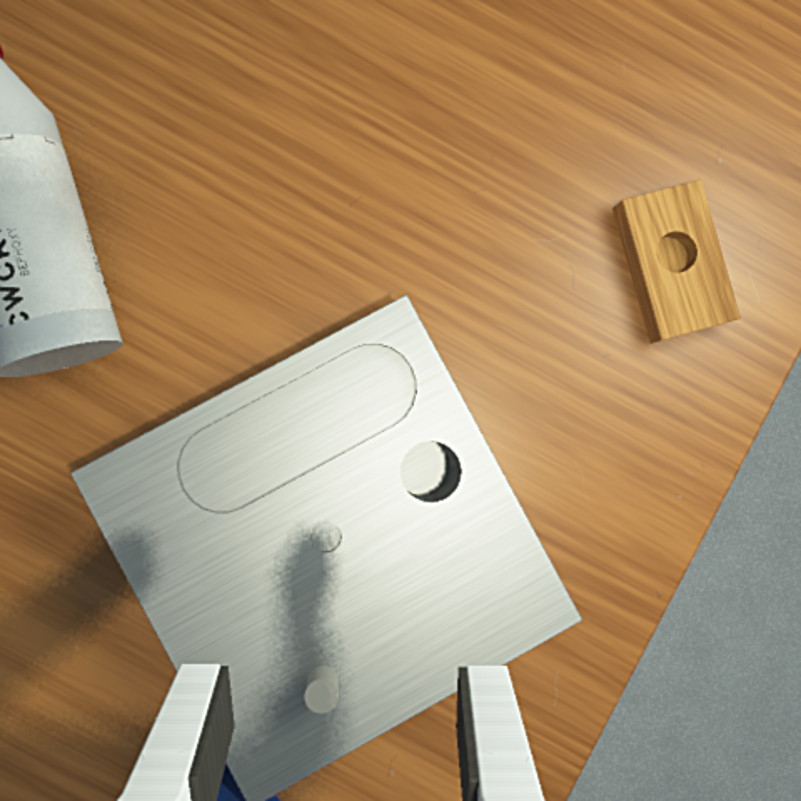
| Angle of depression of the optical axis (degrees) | 86 |
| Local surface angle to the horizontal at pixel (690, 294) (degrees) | 0 |
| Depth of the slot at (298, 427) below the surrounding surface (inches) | 0.2 |
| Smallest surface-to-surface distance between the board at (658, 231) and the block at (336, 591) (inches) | 4.2 |
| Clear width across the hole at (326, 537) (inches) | 0.5 |
